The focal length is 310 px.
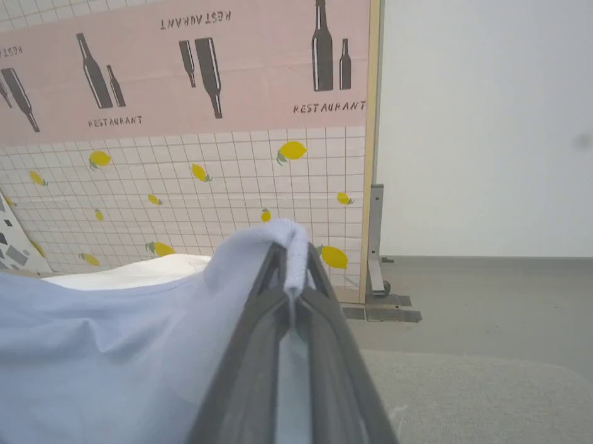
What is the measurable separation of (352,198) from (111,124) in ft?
2.168

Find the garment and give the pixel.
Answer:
(37,346)

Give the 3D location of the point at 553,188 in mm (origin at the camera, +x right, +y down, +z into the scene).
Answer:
(735, -95, 903)

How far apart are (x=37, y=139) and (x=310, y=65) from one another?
807 millimetres

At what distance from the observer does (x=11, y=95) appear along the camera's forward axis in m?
0.780

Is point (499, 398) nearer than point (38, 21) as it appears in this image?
Yes

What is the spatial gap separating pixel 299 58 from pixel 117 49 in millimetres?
422

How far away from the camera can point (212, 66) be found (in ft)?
2.239

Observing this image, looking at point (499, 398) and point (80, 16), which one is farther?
point (80, 16)

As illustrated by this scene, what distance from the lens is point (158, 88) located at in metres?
0.723

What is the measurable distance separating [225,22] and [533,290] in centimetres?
115.2

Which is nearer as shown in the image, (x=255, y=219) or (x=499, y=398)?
(x=499, y=398)

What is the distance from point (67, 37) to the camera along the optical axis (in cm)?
68.2

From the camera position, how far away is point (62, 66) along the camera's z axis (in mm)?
720

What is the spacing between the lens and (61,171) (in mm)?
892

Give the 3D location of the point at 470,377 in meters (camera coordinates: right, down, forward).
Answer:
(0.249, 0.223, 0.450)

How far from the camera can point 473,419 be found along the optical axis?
39.9cm

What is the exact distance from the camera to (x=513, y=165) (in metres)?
0.886
